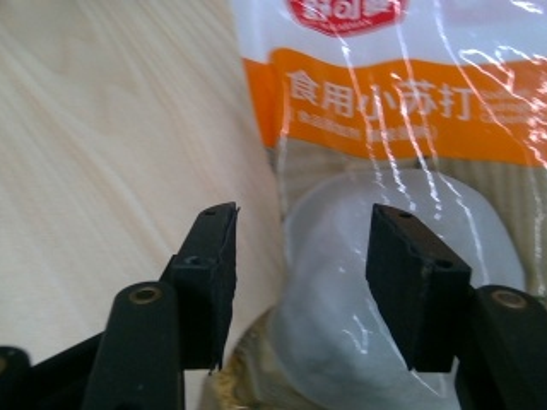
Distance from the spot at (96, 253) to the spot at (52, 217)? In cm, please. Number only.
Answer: 2.6
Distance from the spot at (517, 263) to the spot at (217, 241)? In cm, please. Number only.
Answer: 10.0
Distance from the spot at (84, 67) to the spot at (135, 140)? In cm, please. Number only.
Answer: 5.1
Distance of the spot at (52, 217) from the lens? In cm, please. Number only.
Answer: 15.3
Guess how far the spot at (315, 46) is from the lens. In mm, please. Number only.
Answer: 136
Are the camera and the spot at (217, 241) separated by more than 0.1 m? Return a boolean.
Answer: false
